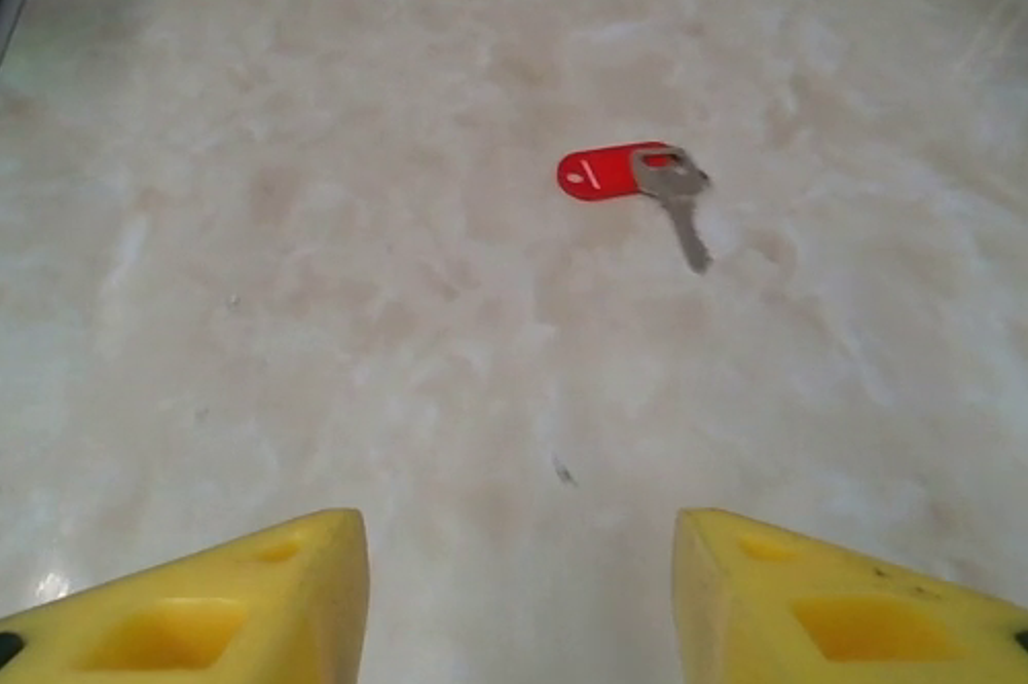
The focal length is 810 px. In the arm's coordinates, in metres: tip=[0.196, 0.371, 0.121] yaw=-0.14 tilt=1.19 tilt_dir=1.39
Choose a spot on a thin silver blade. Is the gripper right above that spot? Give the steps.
Thin silver blade: pixel (683, 220)
Spot straight below the gripper: below the image
Gap right in the image: about 0.066 m
Gap up in the image: about 0.155 m
Image right, in the arm's axes = (cos(yaw), sin(yaw)) = (cos(-0.14), sin(-0.14)) = (0.990, -0.140)
Image up, in the arm's axes = (-sin(yaw), cos(yaw)) = (0.140, 0.990)
Move = gap right * image right + gap up * image up = 0.066 * (0.990, -0.140) + 0.155 * (0.140, 0.990) = (0.087, 0.144) m
Goal = tip + move = (0.196, 0.371) + (0.087, 0.144) = (0.283, 0.515) m
Distance to move = sqrt(0.087^2 + 0.144^2) = 0.168 m
Lined up (within 0.02 m)? 0.168 >= 0.02, so no
